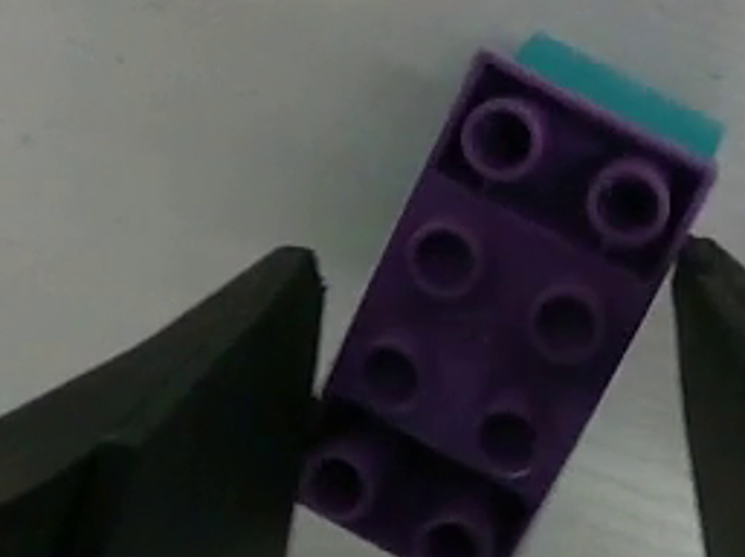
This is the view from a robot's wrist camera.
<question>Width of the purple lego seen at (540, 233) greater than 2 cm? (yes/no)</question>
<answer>Yes.</answer>
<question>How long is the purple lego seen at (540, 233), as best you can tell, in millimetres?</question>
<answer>61 mm.</answer>
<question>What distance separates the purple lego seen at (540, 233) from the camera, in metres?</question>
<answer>0.139 m.</answer>
